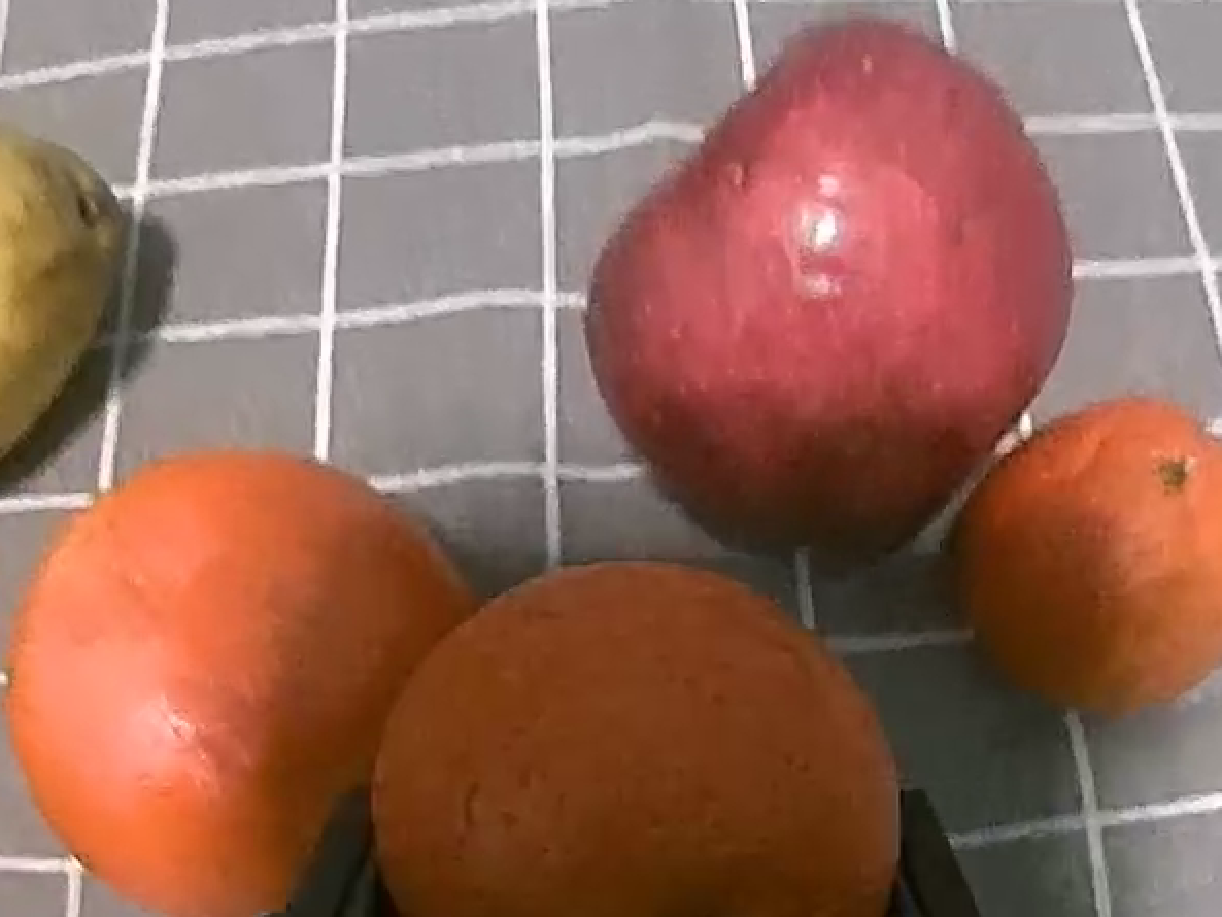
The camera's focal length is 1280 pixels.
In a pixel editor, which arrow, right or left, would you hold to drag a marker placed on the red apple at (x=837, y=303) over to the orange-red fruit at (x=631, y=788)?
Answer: Left.
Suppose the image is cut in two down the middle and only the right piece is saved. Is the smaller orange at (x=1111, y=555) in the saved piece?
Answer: Yes.
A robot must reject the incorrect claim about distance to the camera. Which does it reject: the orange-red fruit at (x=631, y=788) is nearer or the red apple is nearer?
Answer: The red apple is nearer.
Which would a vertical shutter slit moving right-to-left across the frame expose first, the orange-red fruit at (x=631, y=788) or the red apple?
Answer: The red apple.
